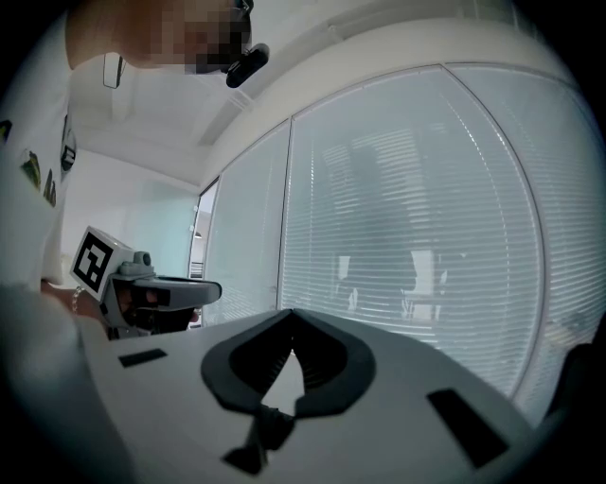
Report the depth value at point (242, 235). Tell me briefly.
The z-distance from the camera to point (242, 235) is 39.2 in.
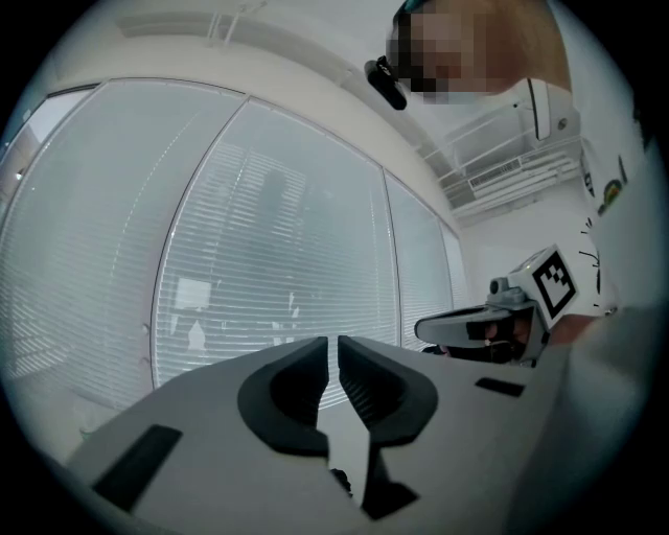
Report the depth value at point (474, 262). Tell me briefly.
The z-distance from the camera to point (474, 262) is 96.8 in.
